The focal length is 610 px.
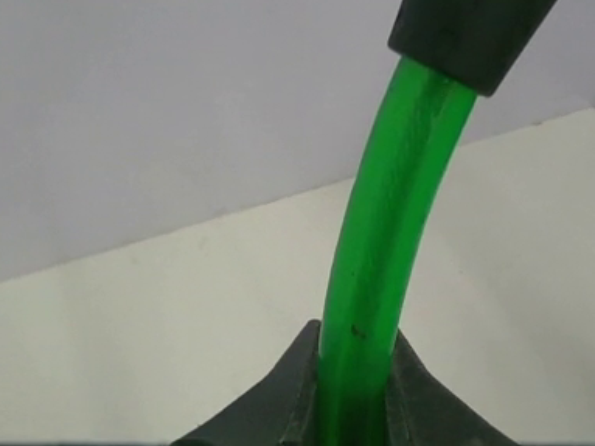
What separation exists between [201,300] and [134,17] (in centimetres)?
23.7

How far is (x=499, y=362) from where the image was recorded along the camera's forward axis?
51.3cm

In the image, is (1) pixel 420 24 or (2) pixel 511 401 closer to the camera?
(1) pixel 420 24

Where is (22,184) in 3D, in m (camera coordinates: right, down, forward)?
(-0.208, -0.029, 0.487)

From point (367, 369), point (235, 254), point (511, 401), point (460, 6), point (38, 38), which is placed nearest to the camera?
point (460, 6)

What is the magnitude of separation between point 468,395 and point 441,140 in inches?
17.88

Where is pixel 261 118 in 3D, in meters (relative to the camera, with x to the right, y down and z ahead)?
(-0.030, -0.091, 0.545)

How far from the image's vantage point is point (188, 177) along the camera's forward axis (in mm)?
558

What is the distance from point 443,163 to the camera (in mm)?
85

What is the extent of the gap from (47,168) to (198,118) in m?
0.12

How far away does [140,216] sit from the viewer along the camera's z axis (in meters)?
0.56

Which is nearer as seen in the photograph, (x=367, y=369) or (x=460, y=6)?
(x=460, y=6)

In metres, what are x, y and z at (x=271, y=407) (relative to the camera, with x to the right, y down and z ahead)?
(-0.004, 0.028, 0.092)

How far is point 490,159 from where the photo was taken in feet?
2.28

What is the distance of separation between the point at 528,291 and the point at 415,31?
21.34 inches

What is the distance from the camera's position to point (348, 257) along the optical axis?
3.59 inches

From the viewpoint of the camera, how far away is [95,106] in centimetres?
46.7

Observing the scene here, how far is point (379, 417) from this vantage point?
9.7cm

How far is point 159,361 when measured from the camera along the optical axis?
0.50 m

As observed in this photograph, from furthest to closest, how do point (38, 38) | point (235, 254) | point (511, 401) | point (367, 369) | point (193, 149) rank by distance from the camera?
point (235, 254) > point (193, 149) > point (511, 401) > point (38, 38) > point (367, 369)

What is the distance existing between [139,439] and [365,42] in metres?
0.37

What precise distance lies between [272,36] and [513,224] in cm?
32.0

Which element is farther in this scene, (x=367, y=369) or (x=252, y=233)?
(x=252, y=233)
